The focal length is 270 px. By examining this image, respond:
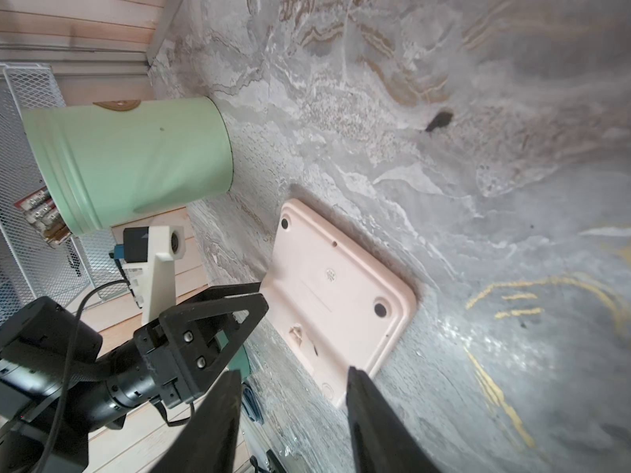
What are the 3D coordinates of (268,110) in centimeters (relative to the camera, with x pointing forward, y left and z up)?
(20.9, 3.9, 9.5)

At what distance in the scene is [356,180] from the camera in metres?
0.164

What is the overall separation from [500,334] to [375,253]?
7.1 cm

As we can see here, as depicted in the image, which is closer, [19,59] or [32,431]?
[32,431]

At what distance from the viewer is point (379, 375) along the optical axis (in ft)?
0.682

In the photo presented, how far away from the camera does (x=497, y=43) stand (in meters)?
0.098

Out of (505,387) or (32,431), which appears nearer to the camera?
(505,387)

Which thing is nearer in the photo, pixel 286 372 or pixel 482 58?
pixel 482 58

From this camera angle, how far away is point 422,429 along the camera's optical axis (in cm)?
19.1

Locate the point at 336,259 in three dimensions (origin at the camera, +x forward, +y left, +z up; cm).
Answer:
(18.1, -1.3, -1.4)

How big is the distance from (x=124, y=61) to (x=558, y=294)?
61.7 cm

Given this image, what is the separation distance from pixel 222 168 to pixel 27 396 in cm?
23.2

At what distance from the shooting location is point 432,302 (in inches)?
5.99

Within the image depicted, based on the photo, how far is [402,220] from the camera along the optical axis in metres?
0.149

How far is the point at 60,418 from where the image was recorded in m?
0.179

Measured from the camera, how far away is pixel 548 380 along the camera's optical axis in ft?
0.400

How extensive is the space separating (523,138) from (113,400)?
305 millimetres

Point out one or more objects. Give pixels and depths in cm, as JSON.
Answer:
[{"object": "mint-green cup", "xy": [129, 163], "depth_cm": 21.8}]
